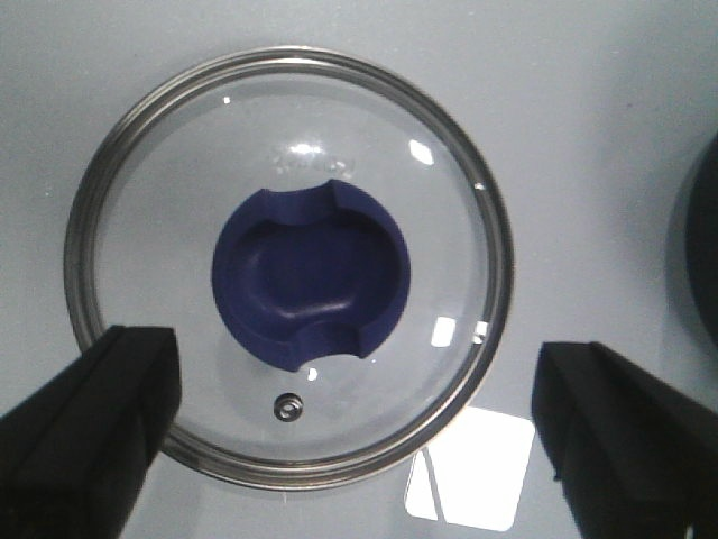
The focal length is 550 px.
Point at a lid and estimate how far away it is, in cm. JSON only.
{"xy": [287, 208], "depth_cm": 17.4}
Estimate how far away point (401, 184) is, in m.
0.235
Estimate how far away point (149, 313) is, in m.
0.218
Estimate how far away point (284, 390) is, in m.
0.226
